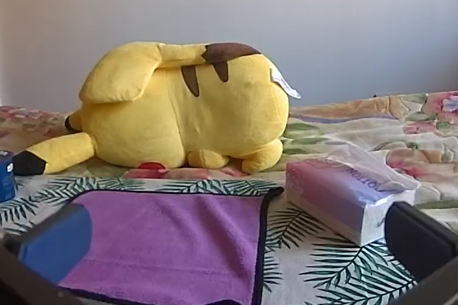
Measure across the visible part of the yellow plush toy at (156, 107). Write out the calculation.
Actual size ≈ 21.6 cm
Endpoints: (156, 42), (157, 162)
Size in pixels = √((157 - 156)² + (162 - 42)²) = 120 px
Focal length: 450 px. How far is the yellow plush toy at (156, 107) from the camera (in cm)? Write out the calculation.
Depth = focal length · actual size / size in pixels = 450 · 21.6 / 120 = 81.0 cm
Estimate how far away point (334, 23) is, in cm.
171.8
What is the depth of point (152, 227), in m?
0.529
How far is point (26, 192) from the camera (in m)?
0.629
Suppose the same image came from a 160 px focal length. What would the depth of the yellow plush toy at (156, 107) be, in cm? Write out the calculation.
Depth = focal length · actual size / size in pixels = 160 · 21.6 / 120 = 28.8 cm
